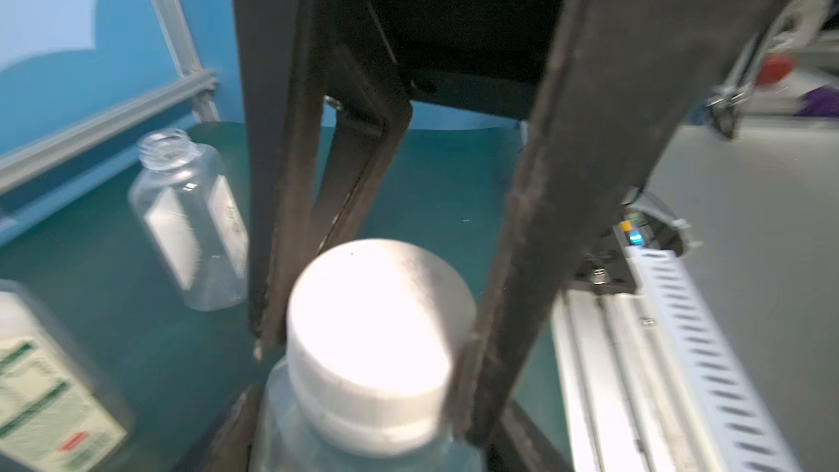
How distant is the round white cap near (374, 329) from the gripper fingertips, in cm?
4.0
